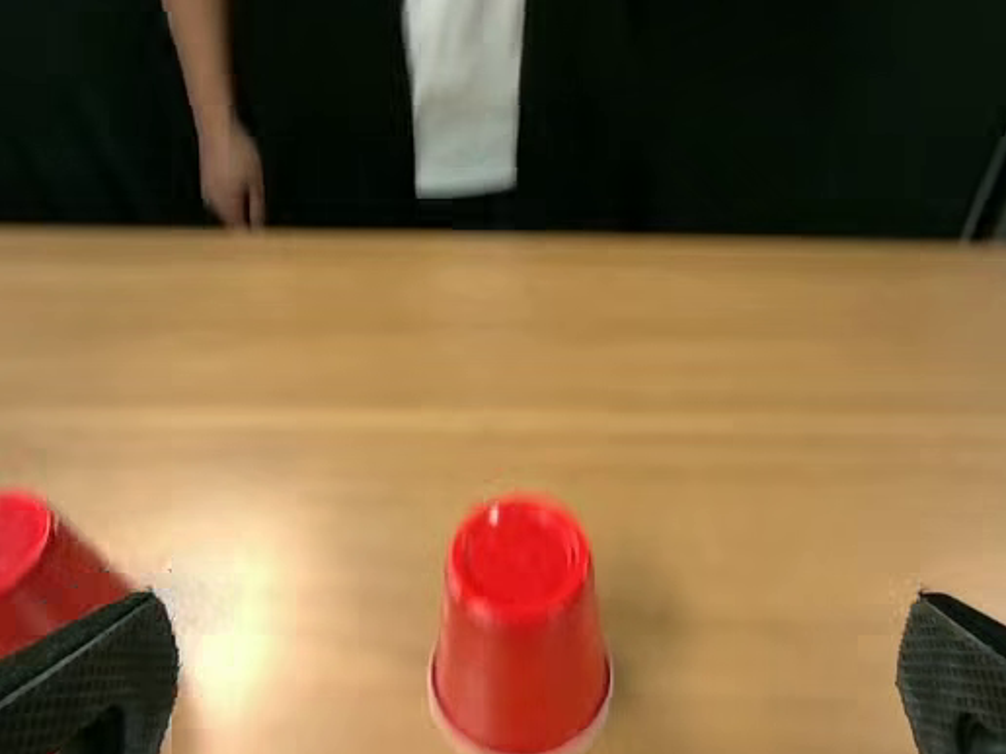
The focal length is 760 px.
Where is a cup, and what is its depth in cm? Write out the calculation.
Pixel: (521, 665)
Edges: (441, 627), (599, 627)
Span in pixels = 599 - 441 = 158 px
Real span: about 7.2 cm
Depth = focal length * real span / span in pixels = 760 * 7.2 / 158 = 34.6 cm
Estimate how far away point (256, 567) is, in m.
0.45
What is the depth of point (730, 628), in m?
0.43
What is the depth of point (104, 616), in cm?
8.3
